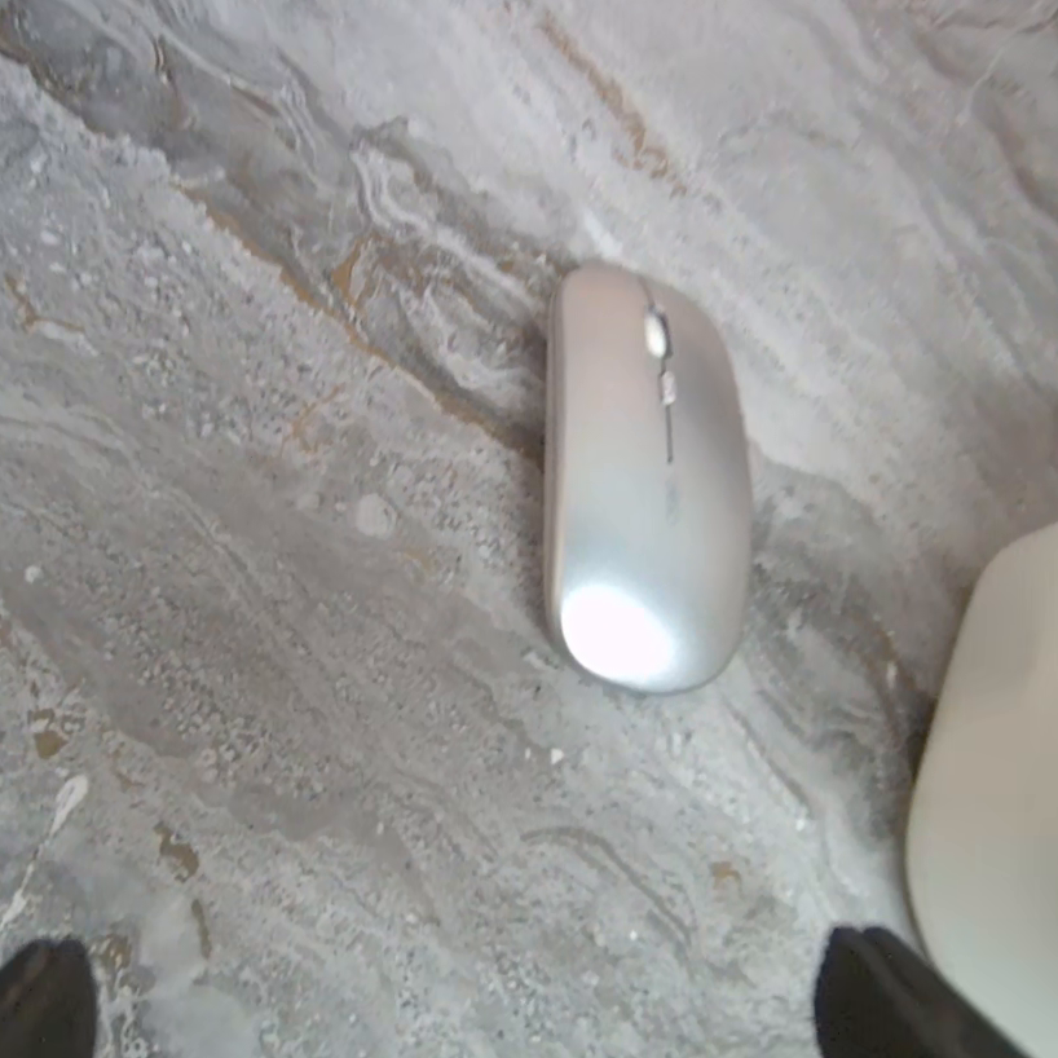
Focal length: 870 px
I'm curious how long the silver mouse @ [647, 428] is.
[1] 5.6 centimeters
[2] 10.3 centimeters
[2]
